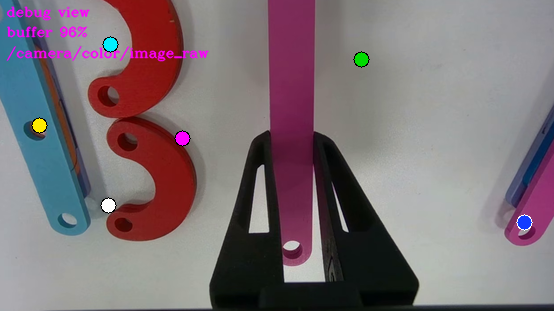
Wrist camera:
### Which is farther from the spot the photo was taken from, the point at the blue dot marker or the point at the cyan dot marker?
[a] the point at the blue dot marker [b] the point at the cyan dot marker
a

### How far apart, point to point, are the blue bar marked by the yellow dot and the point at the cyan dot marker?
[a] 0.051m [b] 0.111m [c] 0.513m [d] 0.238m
a

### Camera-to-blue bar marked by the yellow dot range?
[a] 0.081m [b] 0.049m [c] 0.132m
c

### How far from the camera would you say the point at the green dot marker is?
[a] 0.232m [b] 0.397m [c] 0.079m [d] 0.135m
d

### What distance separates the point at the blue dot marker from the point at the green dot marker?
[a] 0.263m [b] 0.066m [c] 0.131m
c

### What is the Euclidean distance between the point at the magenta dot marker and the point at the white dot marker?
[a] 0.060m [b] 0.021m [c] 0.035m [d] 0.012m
a

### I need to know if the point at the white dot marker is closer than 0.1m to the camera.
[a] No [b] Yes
a

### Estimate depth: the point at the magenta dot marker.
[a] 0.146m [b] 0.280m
a

